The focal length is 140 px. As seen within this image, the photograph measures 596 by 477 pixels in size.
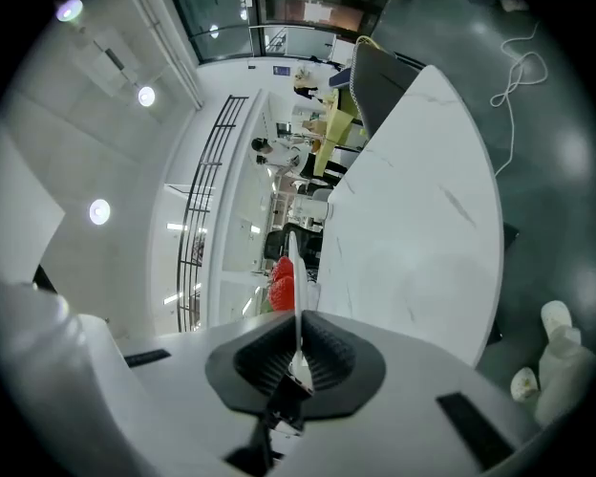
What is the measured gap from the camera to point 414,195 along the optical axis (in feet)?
0.592

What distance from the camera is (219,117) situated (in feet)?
10.958

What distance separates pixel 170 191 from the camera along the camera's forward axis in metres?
3.941

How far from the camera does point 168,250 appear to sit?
14.002ft

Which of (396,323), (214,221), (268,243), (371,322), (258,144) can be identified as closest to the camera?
(396,323)

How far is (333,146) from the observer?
1357mm

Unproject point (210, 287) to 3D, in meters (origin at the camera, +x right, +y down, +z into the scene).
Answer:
(-2.122, 1.175, 3.092)

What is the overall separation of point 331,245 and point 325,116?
171.2 centimetres

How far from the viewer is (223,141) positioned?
3.390 m

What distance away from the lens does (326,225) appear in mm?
748

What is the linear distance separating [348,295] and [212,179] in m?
4.245

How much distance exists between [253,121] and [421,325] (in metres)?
4.855

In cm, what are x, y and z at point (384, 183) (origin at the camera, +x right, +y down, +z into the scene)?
(18.1, -11.7, 26.6)

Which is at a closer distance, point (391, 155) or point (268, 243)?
point (391, 155)

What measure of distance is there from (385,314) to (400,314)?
0.122ft

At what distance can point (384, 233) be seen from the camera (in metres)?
0.252

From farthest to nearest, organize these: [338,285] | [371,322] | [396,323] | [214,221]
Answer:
[214,221]
[338,285]
[371,322]
[396,323]

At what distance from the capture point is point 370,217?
1.034 feet

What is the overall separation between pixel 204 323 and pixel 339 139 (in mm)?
4508

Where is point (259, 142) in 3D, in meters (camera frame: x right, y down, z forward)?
(-0.582, -1.435, 1.908)

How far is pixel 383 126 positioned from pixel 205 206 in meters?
4.017

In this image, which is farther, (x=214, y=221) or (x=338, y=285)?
(x=214, y=221)
